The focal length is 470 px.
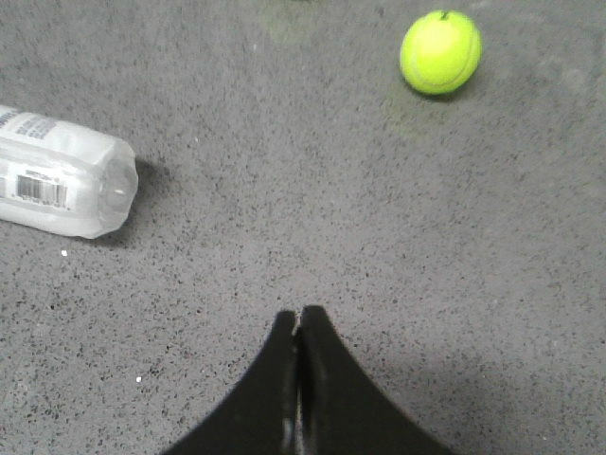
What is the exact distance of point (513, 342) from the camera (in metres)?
0.329

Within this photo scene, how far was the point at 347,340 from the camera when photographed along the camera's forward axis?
320mm

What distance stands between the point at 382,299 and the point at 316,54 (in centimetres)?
24.9

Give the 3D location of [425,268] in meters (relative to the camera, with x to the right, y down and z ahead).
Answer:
(0.094, 0.039, 0.351)

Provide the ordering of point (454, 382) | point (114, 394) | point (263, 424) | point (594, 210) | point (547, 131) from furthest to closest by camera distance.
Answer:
point (547, 131) → point (594, 210) → point (454, 382) → point (114, 394) → point (263, 424)

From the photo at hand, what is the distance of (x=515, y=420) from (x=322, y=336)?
26.9cm

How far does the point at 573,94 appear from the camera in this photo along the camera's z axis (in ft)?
1.496

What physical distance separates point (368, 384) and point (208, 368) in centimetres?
24.4

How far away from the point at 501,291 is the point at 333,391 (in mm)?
307

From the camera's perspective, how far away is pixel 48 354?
0.984ft

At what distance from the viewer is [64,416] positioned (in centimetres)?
28.3

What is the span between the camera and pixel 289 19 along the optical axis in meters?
0.474

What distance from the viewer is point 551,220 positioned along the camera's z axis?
0.382 metres

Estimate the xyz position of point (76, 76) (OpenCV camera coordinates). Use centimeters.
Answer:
(-19.7, -12.3, 41.5)

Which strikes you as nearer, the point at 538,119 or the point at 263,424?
the point at 263,424

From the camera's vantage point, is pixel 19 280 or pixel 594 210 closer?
pixel 19 280

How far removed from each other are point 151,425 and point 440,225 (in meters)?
0.250

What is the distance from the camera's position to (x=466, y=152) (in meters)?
0.410

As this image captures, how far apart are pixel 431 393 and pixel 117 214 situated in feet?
0.799

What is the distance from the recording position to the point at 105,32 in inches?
17.42

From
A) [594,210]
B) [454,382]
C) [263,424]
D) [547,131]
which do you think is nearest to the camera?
[263,424]

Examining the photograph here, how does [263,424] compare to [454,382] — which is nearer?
[263,424]

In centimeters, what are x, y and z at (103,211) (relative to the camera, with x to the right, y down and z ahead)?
(-12.7, -0.3, 30.4)
